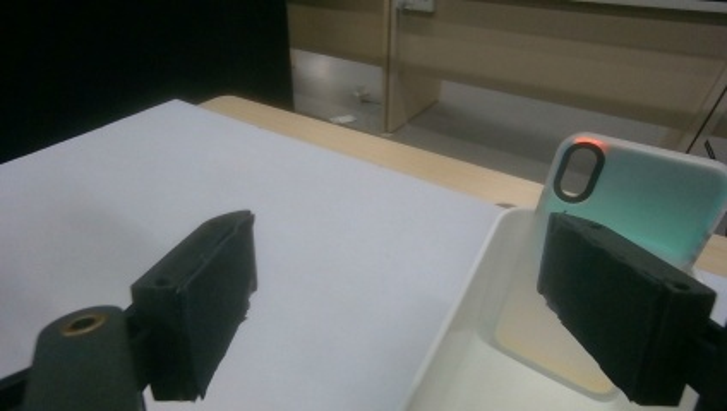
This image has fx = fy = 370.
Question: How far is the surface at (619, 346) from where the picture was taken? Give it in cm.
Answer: I'd say 7.3 cm.

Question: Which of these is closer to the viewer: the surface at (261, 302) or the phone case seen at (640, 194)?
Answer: The phone case seen at (640, 194) is closer to the camera.

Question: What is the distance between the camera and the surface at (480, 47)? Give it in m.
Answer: I'd say 1.476 m.

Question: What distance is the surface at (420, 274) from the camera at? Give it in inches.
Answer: Roughly 12.3 in.

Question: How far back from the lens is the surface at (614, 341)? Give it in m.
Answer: 0.074 m.

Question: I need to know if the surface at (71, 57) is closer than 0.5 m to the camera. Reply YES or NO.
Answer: NO.

